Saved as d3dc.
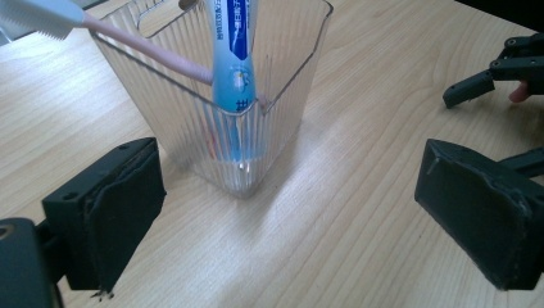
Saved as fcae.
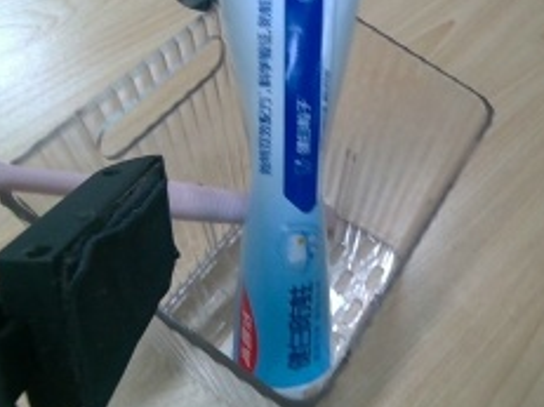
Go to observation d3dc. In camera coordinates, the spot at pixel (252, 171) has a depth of 19.0 cm.
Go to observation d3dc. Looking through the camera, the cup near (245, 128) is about 14.1 cm away.
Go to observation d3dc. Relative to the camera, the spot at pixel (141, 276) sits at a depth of 18.2 cm.
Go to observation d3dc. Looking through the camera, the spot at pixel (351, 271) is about 18.9 cm away.
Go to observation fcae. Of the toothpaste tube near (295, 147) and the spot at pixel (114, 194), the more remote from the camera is the toothpaste tube near (295, 147).
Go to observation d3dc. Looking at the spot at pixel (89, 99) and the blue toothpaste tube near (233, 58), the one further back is the spot at pixel (89, 99).
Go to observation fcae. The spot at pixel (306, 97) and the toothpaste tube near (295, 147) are 1.4 cm apart.
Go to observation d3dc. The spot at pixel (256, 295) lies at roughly 17.9 cm from the camera.
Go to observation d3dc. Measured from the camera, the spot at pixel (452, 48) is 32.8 cm away.
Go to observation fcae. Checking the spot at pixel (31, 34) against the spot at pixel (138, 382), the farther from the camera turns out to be the spot at pixel (31, 34).
